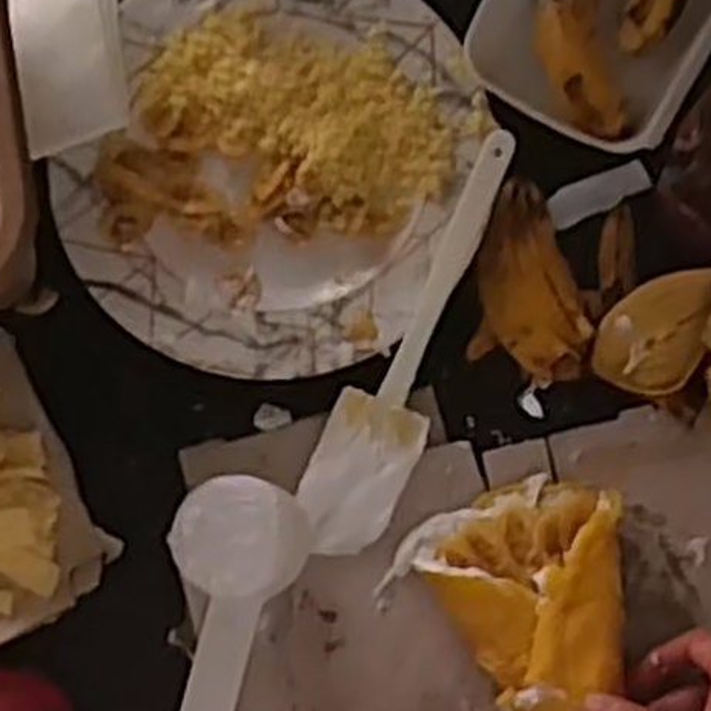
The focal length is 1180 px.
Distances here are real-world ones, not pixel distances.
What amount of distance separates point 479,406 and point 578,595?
11.4 cm

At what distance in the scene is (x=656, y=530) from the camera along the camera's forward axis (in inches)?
23.61

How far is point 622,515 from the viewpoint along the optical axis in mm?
587

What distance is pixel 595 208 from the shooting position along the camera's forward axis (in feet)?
2.06

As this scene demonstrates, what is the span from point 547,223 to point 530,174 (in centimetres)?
2.7

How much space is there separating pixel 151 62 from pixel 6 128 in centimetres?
18.4

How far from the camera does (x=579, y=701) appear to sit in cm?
55.5

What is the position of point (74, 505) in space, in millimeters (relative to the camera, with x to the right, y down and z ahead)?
(-142, 78, 618)

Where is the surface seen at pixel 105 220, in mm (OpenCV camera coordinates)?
(-128, -69, 637)

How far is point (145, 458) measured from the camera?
0.62 metres

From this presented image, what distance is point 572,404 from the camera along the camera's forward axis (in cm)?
61.2

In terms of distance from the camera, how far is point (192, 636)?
59.9 centimetres

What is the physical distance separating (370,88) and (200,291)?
5.49 inches

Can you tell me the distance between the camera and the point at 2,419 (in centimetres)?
62.6

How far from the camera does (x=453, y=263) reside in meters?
0.61

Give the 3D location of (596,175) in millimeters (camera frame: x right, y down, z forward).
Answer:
(128, -95, 629)

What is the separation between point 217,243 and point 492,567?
22.2cm

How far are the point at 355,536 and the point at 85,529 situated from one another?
5.41 inches
